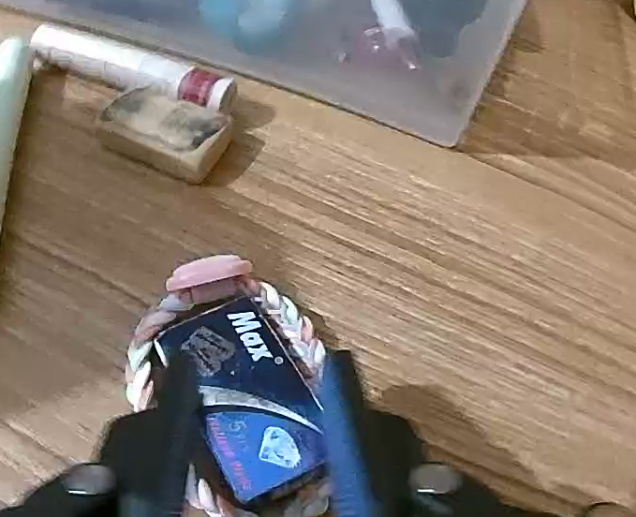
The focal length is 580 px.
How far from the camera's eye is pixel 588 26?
28.1cm

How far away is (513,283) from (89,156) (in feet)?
0.462

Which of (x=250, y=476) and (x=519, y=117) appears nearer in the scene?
(x=250, y=476)

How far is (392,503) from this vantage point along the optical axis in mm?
76

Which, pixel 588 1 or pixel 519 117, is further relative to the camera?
pixel 588 1

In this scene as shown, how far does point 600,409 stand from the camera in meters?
0.152

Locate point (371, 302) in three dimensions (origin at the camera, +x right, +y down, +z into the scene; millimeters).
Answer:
(15, 12, 161)

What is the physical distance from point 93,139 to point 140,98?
21 mm

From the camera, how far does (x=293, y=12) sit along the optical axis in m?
0.177

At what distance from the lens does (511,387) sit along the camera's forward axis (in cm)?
15.2

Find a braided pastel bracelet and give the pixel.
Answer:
(293,332)

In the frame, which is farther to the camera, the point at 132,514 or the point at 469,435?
the point at 469,435

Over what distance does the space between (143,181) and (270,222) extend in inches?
1.66

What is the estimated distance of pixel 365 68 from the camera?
0.610ft

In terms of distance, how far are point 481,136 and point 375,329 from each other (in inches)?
3.76

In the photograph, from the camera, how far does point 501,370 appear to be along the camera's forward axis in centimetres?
15.5

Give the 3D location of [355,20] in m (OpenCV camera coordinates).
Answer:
(0.013, -0.075, 0.171)

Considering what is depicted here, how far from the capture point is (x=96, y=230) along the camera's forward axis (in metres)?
0.160
